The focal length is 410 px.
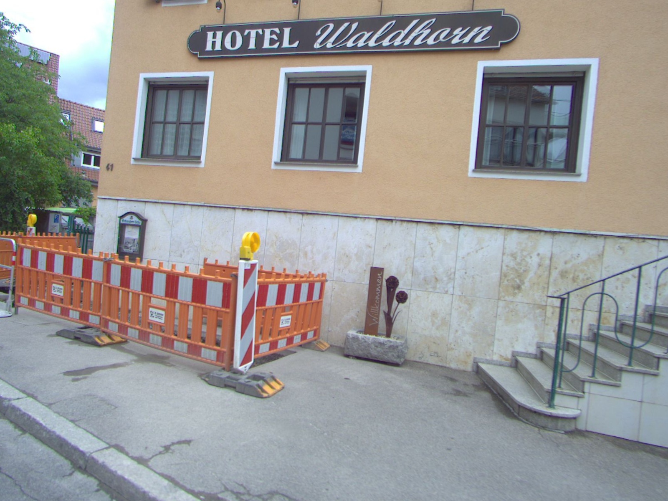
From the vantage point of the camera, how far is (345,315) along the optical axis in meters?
6.43

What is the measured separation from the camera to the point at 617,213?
563cm

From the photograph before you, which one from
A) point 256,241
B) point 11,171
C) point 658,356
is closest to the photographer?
point 658,356

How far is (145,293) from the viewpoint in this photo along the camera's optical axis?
4750 mm

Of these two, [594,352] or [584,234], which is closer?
[594,352]

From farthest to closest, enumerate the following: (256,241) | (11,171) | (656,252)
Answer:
(11,171), (256,241), (656,252)

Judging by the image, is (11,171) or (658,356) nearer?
(658,356)

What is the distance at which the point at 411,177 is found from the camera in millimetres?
6274

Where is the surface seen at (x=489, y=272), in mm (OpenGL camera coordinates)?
(2225, -299, -5976)

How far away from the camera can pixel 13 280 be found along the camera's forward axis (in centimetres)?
896

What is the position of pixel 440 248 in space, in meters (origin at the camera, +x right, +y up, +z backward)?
(1.58, 0.02, -6.16)

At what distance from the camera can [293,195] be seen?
6718 mm

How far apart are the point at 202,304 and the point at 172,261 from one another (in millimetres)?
3266

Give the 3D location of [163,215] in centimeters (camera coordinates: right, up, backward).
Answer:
(-305, 61, -732)

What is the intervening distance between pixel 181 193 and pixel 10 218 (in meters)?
8.53

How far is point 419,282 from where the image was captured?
6.20m

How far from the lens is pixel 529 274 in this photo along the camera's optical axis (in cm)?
586

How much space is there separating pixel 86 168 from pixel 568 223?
3146cm

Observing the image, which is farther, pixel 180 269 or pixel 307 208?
pixel 180 269

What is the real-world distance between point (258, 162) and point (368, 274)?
2.57 meters

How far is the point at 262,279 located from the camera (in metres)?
6.43

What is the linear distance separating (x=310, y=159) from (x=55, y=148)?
13391 mm

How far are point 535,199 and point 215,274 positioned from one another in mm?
4980
